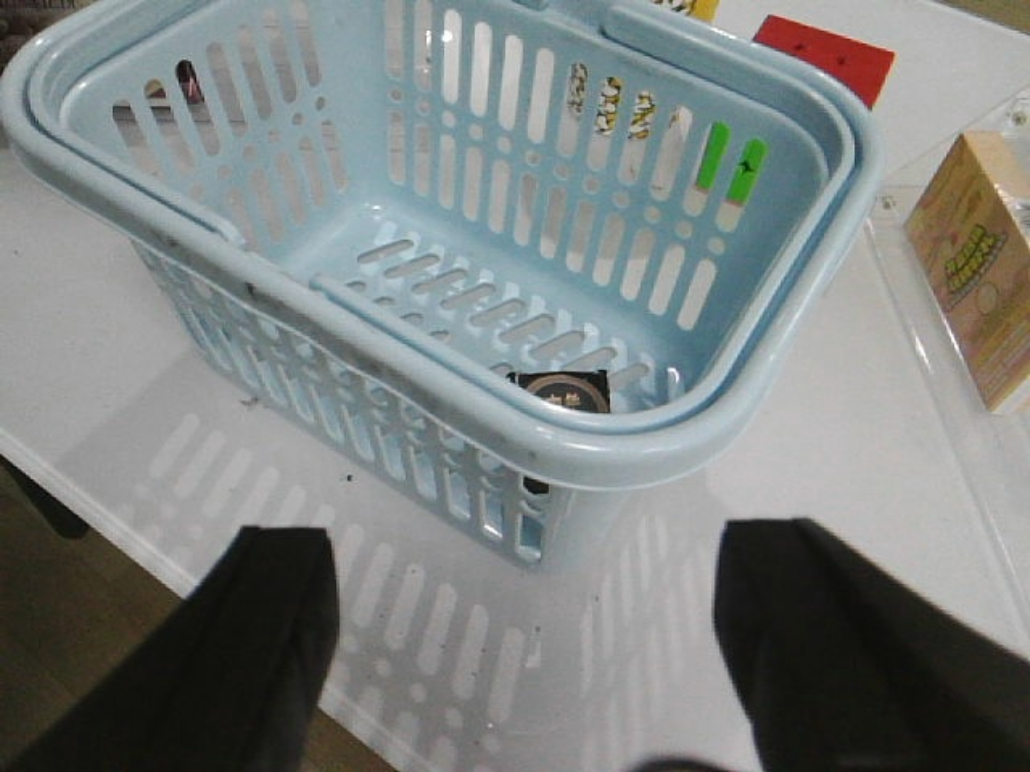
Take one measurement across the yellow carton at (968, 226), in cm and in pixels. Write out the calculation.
Physical size: about 14.2 cm
Edge pixels: (968, 132), (968, 365)
Apparent size = 365 - 132 = 233 px
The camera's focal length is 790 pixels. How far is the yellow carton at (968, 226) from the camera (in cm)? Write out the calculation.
Depth = focal length * physical size / apparent size = 790 * 14.2 / 233 = 48.1 cm
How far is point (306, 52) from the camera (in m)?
0.443
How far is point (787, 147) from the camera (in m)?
0.350
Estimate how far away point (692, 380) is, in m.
0.454
